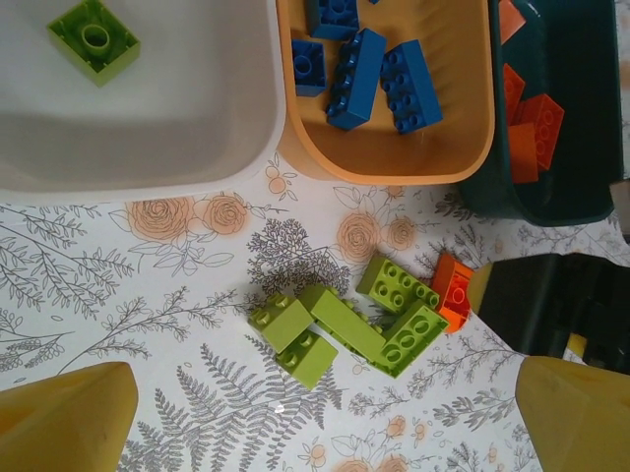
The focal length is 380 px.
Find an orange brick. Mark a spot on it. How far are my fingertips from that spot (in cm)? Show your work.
Where the fingertips would meet: pixel (325, 376), depth ≈ 9.4 cm
Orange brick: pixel (522, 135), depth ≈ 30.9 cm
Ahead = object depth - fingertip depth = 30.9 - 9.4 = 21.5 cm
Right of the fingertips ≈ 16.4 cm
Down from the fingertips ≈ -11.7 cm
Distance = √(ahead² + right² + down²) = √(21.5² + 16.4² + (-11.7)²) = 29.5 cm
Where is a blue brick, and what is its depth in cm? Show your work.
Location: (352, 90)
Edges: (344, 129), (367, 28)
Size in the image = √((367 - 344)² + (129 - 28)²) = 104 px
Physical size ≈ 7.0 cm
Distance from the camera = focal length × physical size / size in the image = 380 × 7.0 / 104 = 25.6 cm
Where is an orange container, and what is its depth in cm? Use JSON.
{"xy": [443, 152], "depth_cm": 30.0}
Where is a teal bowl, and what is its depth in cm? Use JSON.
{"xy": [563, 53], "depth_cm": 39.0}
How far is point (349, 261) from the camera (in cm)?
30.1
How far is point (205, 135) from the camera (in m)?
0.250
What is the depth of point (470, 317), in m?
0.357
